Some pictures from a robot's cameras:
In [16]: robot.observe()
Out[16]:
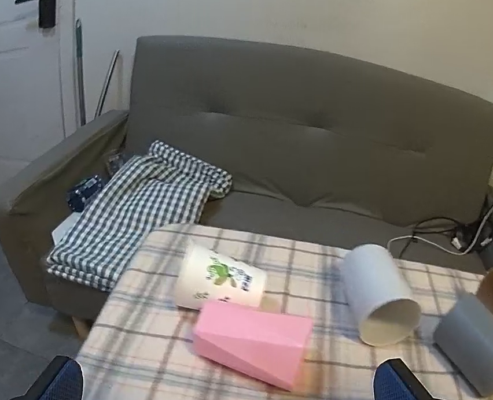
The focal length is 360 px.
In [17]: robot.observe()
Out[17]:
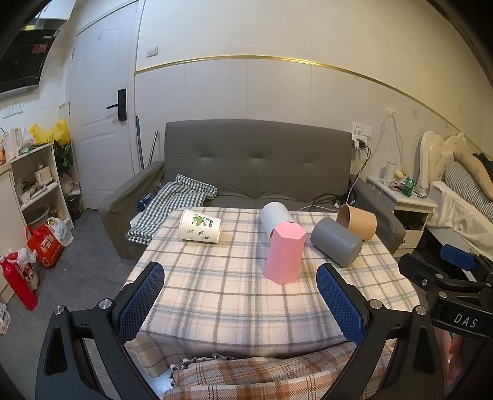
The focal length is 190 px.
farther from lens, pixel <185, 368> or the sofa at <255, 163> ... The sofa at <255, 163>
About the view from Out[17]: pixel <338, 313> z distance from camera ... 8cm
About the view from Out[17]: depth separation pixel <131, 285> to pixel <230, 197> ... 103cm
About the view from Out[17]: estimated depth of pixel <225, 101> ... 102cm
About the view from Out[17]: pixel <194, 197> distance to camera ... 94cm
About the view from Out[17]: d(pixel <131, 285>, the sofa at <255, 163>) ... 104cm
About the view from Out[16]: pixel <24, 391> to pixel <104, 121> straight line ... 84cm
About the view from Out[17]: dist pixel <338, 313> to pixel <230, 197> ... 105cm
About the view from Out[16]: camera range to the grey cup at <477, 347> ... 29cm
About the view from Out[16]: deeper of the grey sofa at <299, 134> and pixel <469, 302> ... The grey sofa at <299, 134>
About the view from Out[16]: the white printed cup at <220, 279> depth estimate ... 33cm
